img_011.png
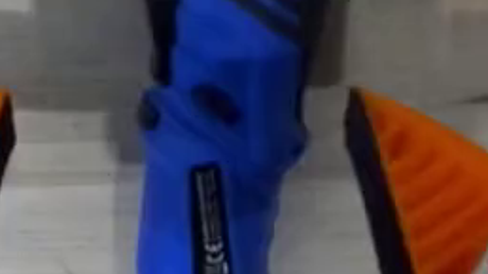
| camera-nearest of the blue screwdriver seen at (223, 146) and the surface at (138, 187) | the blue screwdriver seen at (223, 146) |
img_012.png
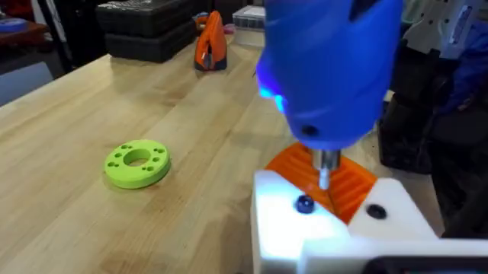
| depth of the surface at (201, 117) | 52.2 cm |
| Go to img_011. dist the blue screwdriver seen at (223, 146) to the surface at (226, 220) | 2.6 cm |
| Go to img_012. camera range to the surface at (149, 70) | 68.9 cm |
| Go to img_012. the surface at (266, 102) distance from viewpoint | 57.1 cm |
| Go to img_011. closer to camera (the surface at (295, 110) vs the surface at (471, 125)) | the surface at (295, 110) |
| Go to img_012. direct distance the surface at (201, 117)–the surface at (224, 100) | 7.6 cm |
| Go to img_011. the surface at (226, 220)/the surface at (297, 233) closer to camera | the surface at (226, 220) |
